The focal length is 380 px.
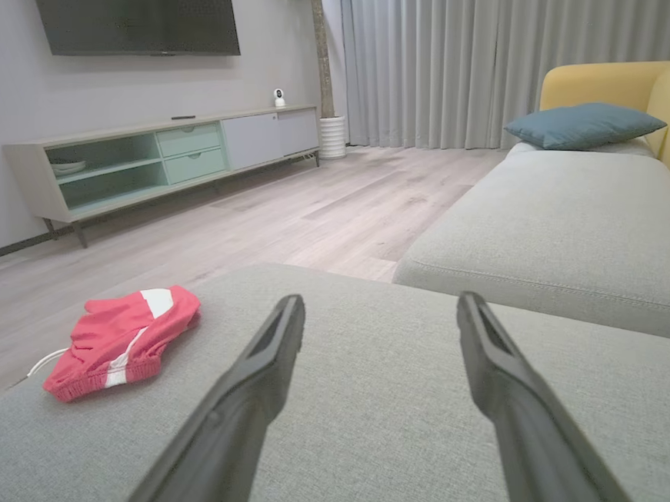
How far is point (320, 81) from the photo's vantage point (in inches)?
141.41

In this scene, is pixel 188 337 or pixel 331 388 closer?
pixel 331 388

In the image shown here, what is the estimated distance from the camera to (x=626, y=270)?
0.53 meters

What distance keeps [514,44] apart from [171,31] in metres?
2.65

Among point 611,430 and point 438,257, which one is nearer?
point 611,430

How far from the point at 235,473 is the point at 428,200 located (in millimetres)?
2212

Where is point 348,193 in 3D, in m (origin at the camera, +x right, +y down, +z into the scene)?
(0.092, -0.367, 2.456)

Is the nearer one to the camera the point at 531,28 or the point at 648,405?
the point at 648,405

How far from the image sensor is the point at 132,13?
2.29m

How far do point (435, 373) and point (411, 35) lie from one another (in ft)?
13.04

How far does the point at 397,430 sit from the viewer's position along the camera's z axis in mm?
288

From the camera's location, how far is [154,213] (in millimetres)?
2423

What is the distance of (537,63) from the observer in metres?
3.12

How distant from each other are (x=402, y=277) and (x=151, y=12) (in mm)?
2518

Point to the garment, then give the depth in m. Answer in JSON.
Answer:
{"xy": [121, 340], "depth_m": 0.411}

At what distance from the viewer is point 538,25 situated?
9.920ft

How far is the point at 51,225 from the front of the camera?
2.14 metres

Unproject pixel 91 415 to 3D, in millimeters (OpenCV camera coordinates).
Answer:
(-230, 156, 368)
